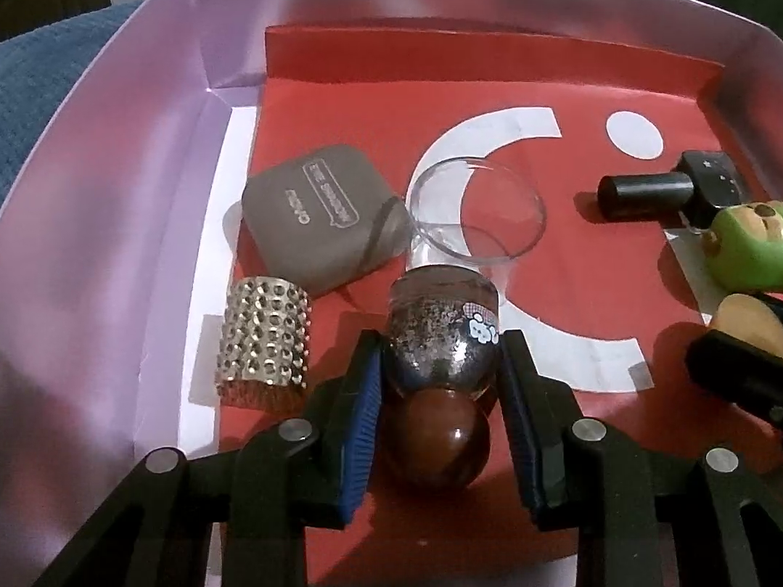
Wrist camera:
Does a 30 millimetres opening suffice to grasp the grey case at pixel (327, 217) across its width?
No.
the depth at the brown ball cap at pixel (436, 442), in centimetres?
9.3 centimetres.
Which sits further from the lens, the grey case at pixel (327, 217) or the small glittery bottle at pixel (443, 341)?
The grey case.
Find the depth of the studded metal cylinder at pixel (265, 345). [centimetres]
10.3 centimetres.
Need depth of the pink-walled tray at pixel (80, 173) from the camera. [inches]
3.7 inches.
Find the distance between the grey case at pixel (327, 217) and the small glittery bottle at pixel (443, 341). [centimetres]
5.6 centimetres.
